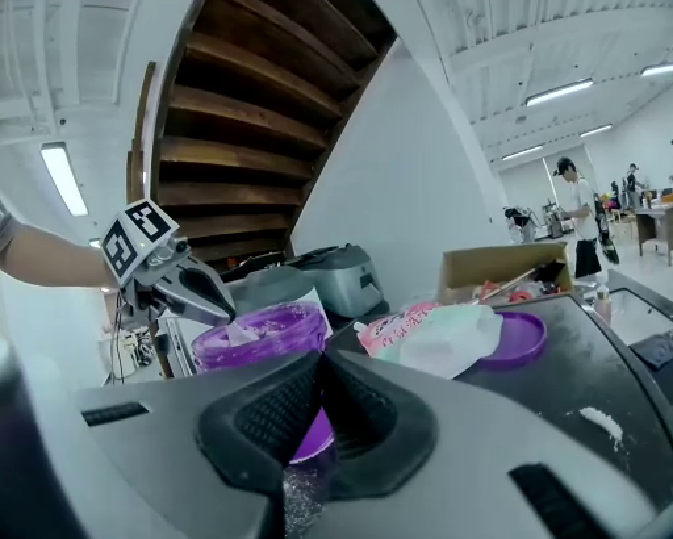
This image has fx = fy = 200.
Say which is nearer to the lens: point (175, 188) or point (331, 166).

point (175, 188)

Say which is nearer to the lens: point (372, 375) or point (350, 203).

point (372, 375)

Say which is nearer to the lens: point (509, 263) or point (469, 196).

point (509, 263)

